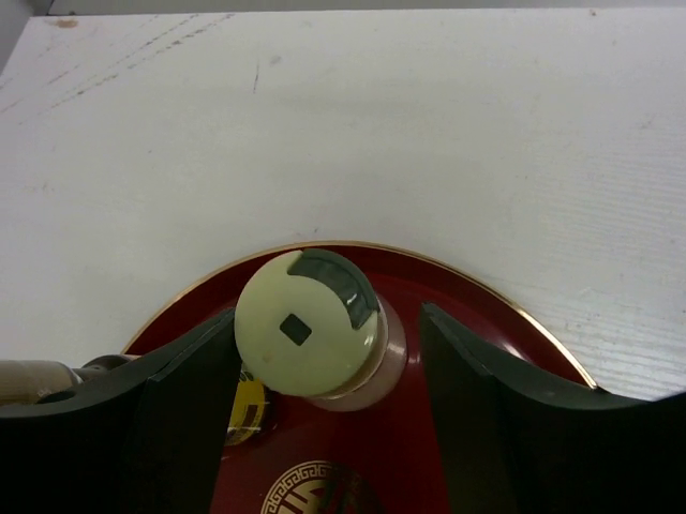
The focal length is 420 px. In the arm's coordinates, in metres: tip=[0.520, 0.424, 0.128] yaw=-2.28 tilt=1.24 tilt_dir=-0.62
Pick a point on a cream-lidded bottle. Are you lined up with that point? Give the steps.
Cream-lidded bottle: pixel (304, 326)
Spot straight below the gripper: (330, 315)
Gap right in the picture ≈ 0.002 m
Gap up in the picture ≈ -0.010 m
Picture right, in the arm's axes = (cos(yaw), sin(yaw)) = (cos(-2.28), sin(-2.28)) = (-0.651, -0.759)
Picture up, in the arm's axes = (-sin(yaw), cos(yaw)) = (0.759, -0.651)
Move = gap right × picture right + gap up × picture up = 0.002 × (-0.651, -0.759) + (-0.010) × (0.759, -0.651) = (-0.009, 0.005) m
Goal = tip + move = (0.520, 0.424) + (-0.009, 0.005) = (0.511, 0.429) m
Distance to move = √((-0.009)² + 0.005²) = 0.010 m
Lined up (within 0.02 m)? 0.010 < 0.02, so yes
